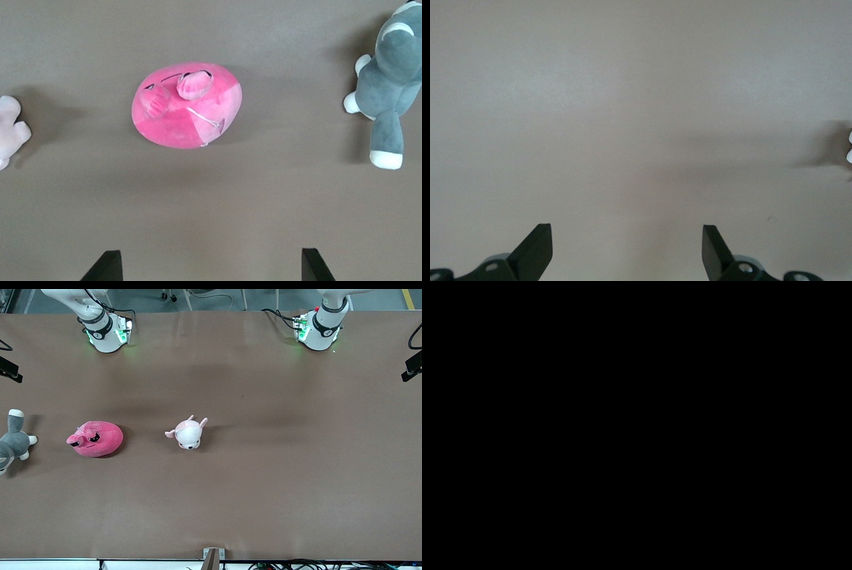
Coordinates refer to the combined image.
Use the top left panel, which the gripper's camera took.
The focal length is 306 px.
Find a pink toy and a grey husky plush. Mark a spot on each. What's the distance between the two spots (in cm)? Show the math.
Pink toy: pixel (187, 104), depth ≈ 45.0 cm
Grey husky plush: pixel (404, 79), depth ≈ 47.5 cm
Difference across the image ≈ 33.8 cm
Depth difference = 47.5 - 45.0 = 2.5 cm
Distance = sqrt(difference across the image^2 + depth difference^2) = sqrt(33.8^2 + 2.5^2) = 33.9 cm
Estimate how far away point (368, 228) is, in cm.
66.2
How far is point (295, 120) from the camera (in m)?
0.61
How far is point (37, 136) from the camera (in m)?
0.62
